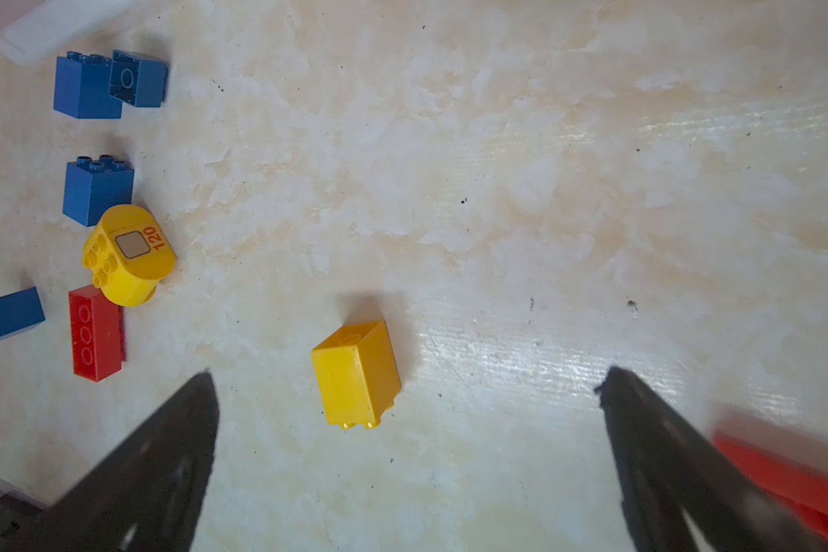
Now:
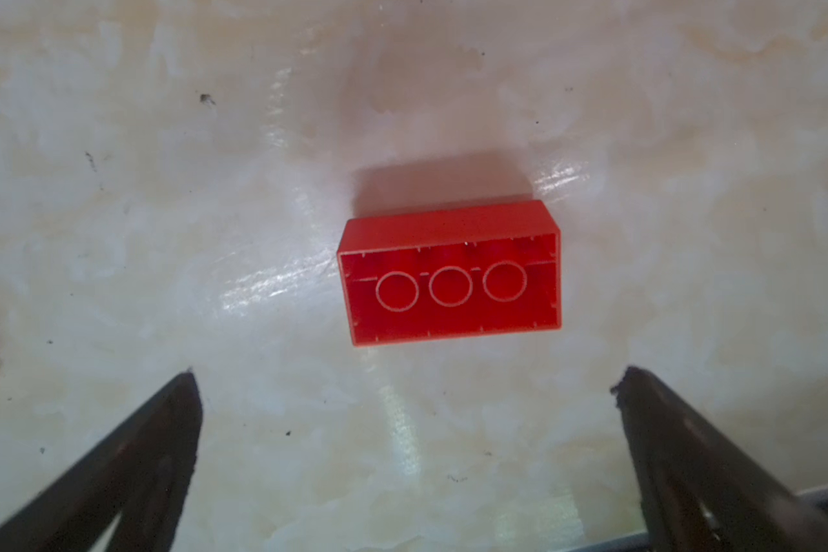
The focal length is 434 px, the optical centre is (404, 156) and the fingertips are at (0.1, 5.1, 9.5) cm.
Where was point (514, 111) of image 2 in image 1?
out of view
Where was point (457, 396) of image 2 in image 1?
out of view
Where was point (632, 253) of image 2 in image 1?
out of view
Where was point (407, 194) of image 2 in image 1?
[769, 441]
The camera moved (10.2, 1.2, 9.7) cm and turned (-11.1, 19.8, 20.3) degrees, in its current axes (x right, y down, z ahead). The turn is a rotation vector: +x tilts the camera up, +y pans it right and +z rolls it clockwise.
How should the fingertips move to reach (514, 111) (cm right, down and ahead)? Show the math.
Same point in image 1: out of view, so can't triangulate
Depth ≈ 13.5 cm
Right of the camera = (x - centre x) · depth / focal length = (514 - 404) · 13.5 / 434 = 3.4 cm
Down from the camera = (y - centre y) · depth / focal length = (111 - 156) · 13.5 / 434 = -1.4 cm
From the fingertips = (right, down, depth) - fingertips = (3.4, -1.4, 13.5) - (0.1, 5.1, 9.5) = (3.3, -6.5, 4.0) cm
Would closing now pinch that exact spot? no
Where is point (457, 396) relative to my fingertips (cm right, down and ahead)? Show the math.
Same point in image 1: out of view, so can't triangulate
Depth ≈ 16.8 cm
Right of the camera ≈ 2.0 cm
Down from the camera ≈ 8.7 cm
From the fingertips = (right, down, depth) - fingertips = (2.0, 8.7, 16.8) - (0.1, 5.1, 9.5) = (1.9, 3.6, 7.3) cm
Would closing now pinch that exact spot? no
